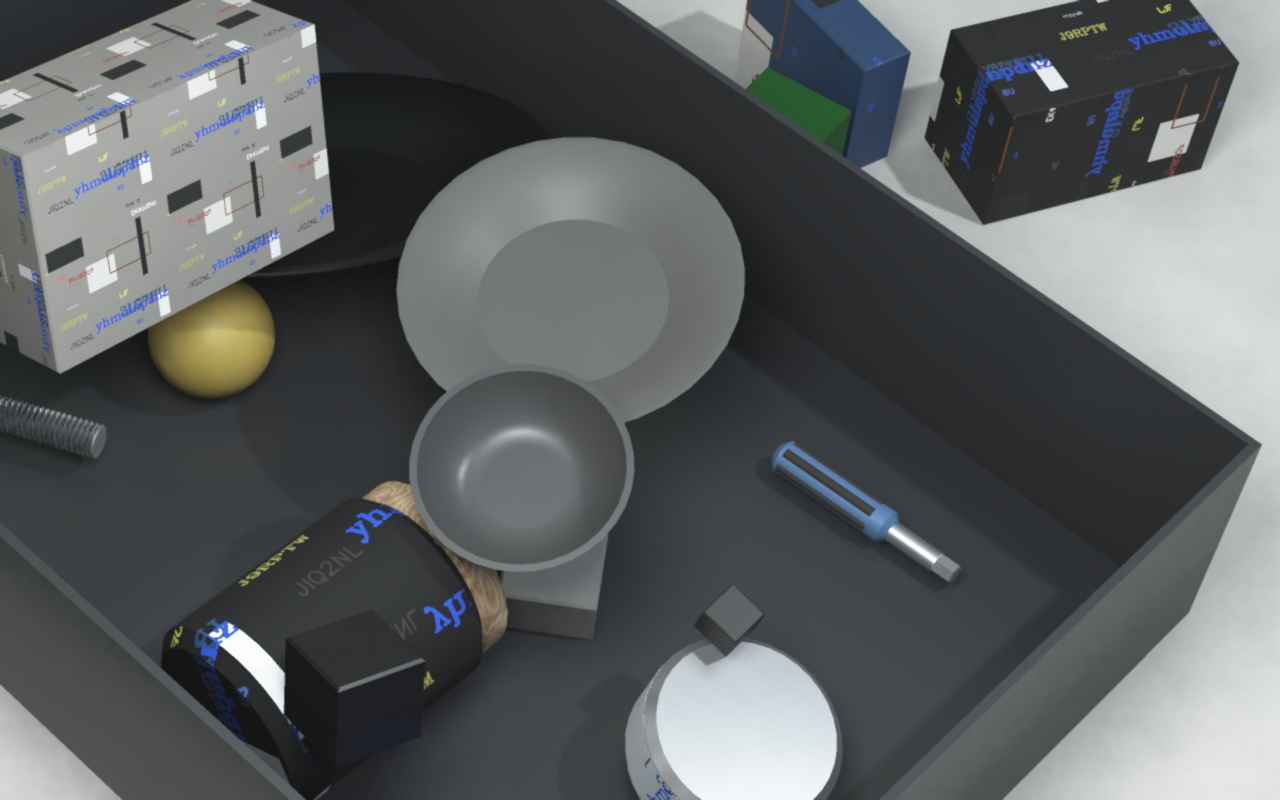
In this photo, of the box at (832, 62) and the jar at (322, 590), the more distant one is the box.
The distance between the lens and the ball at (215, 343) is 1.146 meters.
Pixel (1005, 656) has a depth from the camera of 1.134 meters.
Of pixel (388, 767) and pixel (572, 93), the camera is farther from pixel (572, 93).
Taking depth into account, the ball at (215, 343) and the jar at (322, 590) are 0.176 meters apart.
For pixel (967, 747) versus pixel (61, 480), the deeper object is pixel (61, 480).
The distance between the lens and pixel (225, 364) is 1.151 meters.
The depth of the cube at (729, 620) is 1.046 meters.
